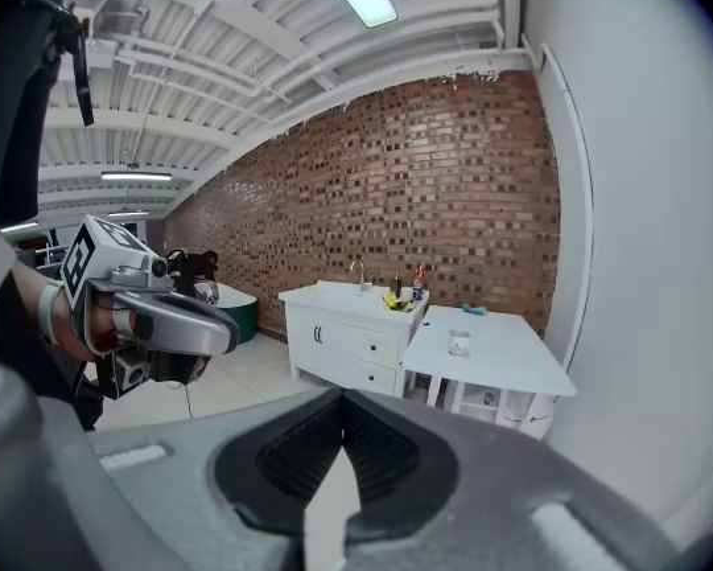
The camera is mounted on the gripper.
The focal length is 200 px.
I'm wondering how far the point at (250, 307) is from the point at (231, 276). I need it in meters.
0.806 m or so.
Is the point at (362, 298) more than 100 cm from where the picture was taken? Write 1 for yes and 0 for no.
1
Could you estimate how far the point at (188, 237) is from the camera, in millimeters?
The camera is 3571 mm from the point at (188, 237).
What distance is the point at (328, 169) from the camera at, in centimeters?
Depth: 164.1 cm.
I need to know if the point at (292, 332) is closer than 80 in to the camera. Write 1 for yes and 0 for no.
1
